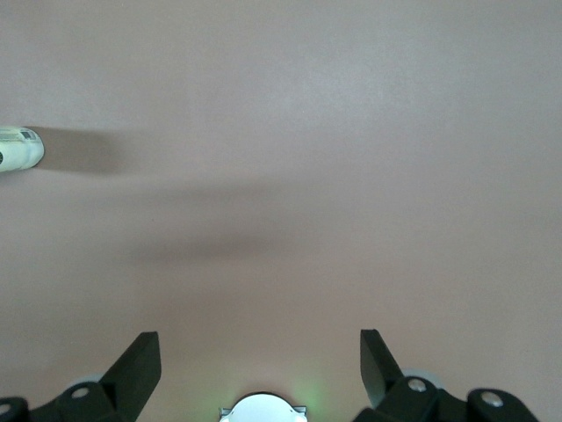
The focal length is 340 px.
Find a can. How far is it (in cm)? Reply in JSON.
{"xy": [17, 149], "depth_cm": 51.7}
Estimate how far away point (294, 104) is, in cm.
58.4
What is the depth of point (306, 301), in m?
0.670
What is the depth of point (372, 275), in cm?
65.5
